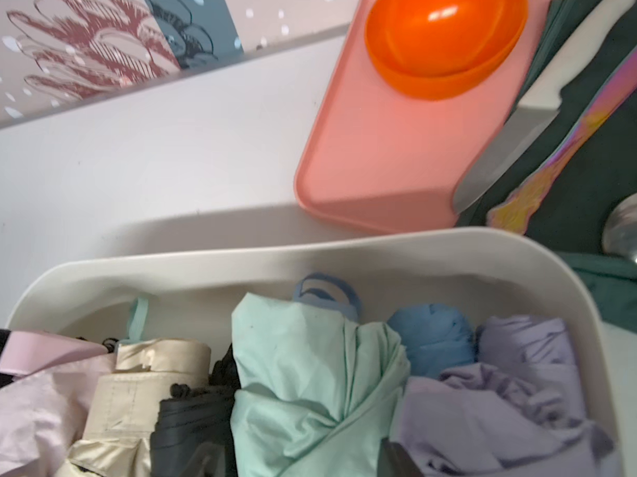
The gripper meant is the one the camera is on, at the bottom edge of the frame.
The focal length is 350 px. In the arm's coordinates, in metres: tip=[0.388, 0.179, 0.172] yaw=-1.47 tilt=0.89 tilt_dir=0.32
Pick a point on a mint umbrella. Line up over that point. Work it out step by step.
Mint umbrella: at (309, 384)
Going straight down, the gripper lands at: (333, 447)
Offset right in the picture ≈ -0.010 m
Offset up in the picture ≈ 0.023 m
Picture right, in the arm's axes = (cos(yaw), sin(yaw)) = (cos(-1.47), sin(-1.47)) = (0.101, -0.995)
Picture up, in the arm's axes = (-sin(yaw), cos(yaw)) = (0.995, 0.101)
Move = offset right × picture right + offset up × picture up = -0.010 × (0.101, -0.995) + 0.023 × (0.995, 0.101) = (0.022, 0.012) m
New position = tip + move = (0.388, 0.179) + (0.022, 0.012) = (0.410, 0.191) m
Length of the move = √(0.022² + 0.012²) = 0.025 m
Lined up to begin with (within 0.02 m)? 0.025 ≥ 0.02, so no
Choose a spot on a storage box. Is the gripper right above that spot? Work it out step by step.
Storage box: at (282, 260)
Going straight down, the gripper lands at: (333, 447)
Offset right in the picture ≈ -0.036 m
Offset up in the picture ≈ 0.095 m
Picture right, in the arm's axes = (cos(yaw), sin(yaw)) = (cos(-1.47), sin(-1.47)) = (0.101, -0.995)
Picture up, in the arm's axes = (-sin(yaw), cos(yaw)) = (0.995, 0.101)
Move = offset right × picture right + offset up × picture up = -0.036 × (0.101, -0.995) + 0.095 × (0.995, 0.101) = (0.091, 0.045) m
New position = tip + move = (0.388, 0.179) + (0.091, 0.045) = (0.479, 0.224) m
Length of the move = √(0.091² + 0.045²) = 0.102 m
Lined up (within 0.02 m)? 0.102 ≥ 0.02, so no
